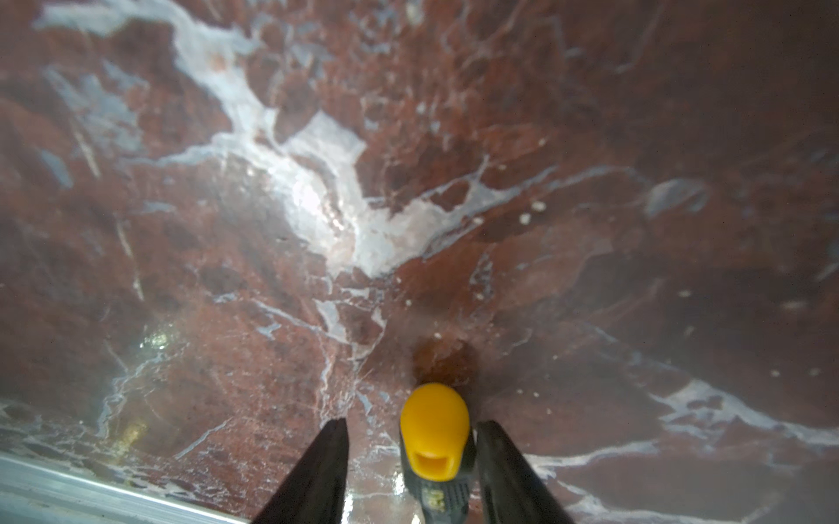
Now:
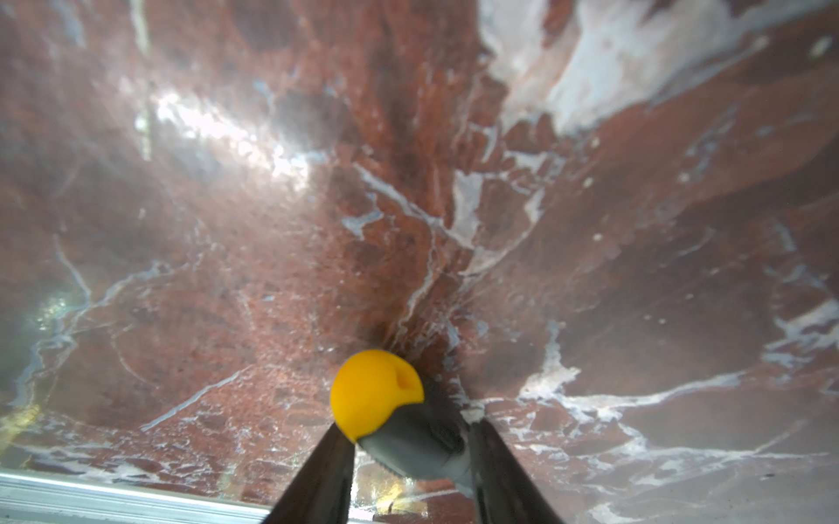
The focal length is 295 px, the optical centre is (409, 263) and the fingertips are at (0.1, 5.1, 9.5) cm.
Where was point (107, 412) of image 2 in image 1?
[152, 444]
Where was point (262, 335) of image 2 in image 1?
[233, 397]
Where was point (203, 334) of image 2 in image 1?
[197, 395]
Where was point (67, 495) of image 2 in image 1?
[139, 504]
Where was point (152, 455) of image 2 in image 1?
[186, 477]
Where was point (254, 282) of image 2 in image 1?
[217, 364]
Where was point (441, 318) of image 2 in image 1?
[350, 388]
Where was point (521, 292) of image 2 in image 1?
[401, 371]
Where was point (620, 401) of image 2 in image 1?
[544, 460]
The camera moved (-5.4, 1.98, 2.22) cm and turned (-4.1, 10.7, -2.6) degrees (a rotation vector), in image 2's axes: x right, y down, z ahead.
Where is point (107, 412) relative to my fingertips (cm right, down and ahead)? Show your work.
Match in image 1: (152, 444)
Lens distortion: small
Corrected for the turn = (152, 444) rotated by (4.1, -10.7, 2.6) degrees = (41, 436)
Disparity in x = 41 - 107 = -66 px
Pixels from centre = 41 - 409 = -368 px
Depth = (focal length · move right - pixels from centre · move ahead) / disparity = (295 · (-5.4) - (-368) · 2.22) / (-66) = (-1593 - (-816.96)) / (-66) = -776.04 / (-66) = 11.8 cm
Right of the camera ≈ -12.1 cm
Down from the camera ≈ 5.5 cm
Offset = (right, down, depth) - fingertips = (-12.1, 5.5, 11.8) - (0.1, 5.1, 9.5) = (-12.2, 0.4, 2.3) cm
Between the fingers? no
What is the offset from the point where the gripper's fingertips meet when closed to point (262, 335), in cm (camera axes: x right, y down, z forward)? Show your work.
Match in image 1: (233, 397)
Lens distortion: small
Corrected for the turn = (233, 397) rotated by (4.1, -10.7, 2.6) degrees = (149, 379)
Disparity in x = 149 - 262 = -113 px
Pixels from centre = 149 - 409 = -260 px
Depth = (focal length · move right - pixels from centre · move ahead) / disparity = (295 · (-5.4) - (-260) · 2.22) / (-113) = (-1593 - (-577.2)) / (-113) = -1015.8 / (-113) = 9.0 cm
Right of the camera ≈ -4.5 cm
Down from the camera ≈ 2.0 cm
Offset = (right, down, depth) - fingertips = (-4.5, 2.0, 9.0) - (0.1, 5.1, 9.5) = (-4.6, -3.1, -0.5) cm
Between the fingers? no
